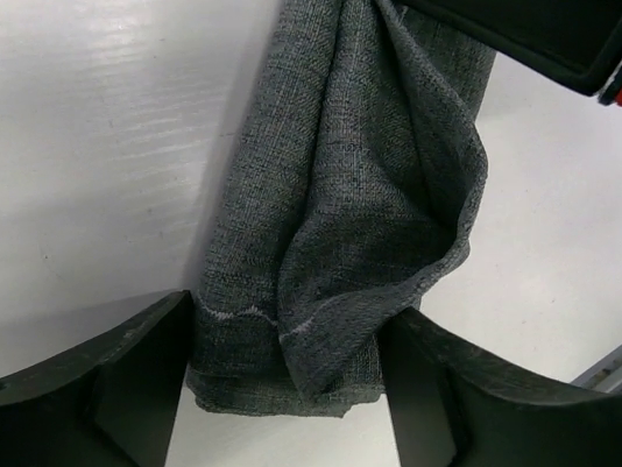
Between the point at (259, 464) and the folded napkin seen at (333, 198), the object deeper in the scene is the point at (259, 464).
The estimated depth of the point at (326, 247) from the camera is 6 inches.
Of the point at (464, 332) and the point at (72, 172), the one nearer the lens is the point at (72, 172).
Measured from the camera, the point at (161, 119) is 5 inches away.
